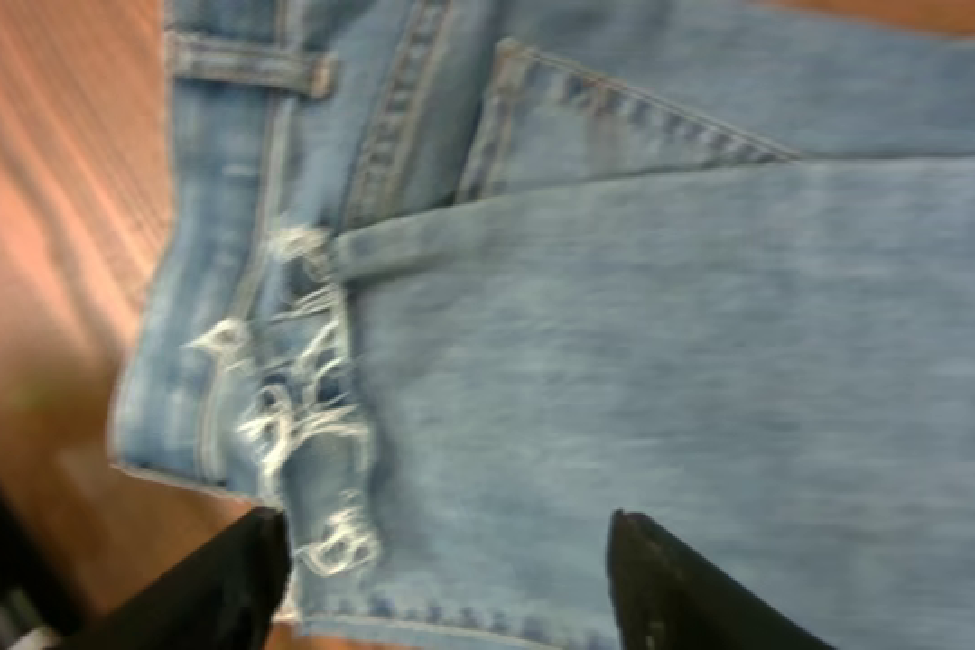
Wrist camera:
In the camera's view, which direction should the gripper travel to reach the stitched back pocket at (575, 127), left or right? right
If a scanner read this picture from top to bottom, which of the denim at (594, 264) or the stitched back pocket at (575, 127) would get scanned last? the denim
